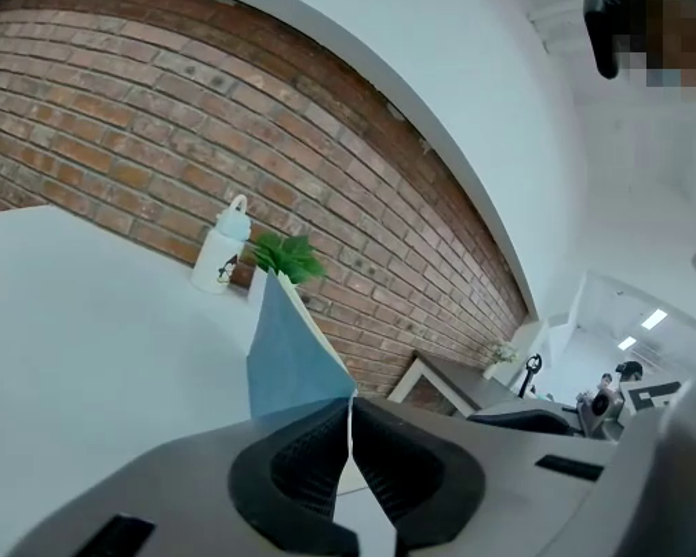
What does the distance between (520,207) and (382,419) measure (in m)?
1.16

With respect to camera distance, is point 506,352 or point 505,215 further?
point 506,352

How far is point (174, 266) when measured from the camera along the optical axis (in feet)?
1.39

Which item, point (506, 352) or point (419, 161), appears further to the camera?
point (506, 352)

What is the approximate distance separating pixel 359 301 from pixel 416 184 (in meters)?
0.47

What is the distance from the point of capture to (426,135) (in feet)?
1.95

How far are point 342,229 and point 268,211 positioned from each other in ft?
0.74

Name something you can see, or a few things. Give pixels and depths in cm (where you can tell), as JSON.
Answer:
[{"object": "plant", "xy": [284, 254], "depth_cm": 45.7}, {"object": "blue cover", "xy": [284, 361]}]

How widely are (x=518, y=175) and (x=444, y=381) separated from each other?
0.98m

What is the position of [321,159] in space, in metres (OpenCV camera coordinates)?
(-0.072, -0.335, 0.544)

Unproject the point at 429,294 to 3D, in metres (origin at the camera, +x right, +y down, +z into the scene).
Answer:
(0.368, 0.068, 0.901)

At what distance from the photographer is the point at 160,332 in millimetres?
229

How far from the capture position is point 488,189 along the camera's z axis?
0.67m

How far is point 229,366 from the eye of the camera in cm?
26.0

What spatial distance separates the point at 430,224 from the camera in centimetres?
78.0

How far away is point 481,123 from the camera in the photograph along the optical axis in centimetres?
56.8

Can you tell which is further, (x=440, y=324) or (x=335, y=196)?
(x=440, y=324)

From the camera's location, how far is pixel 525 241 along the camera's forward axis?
0.93 metres
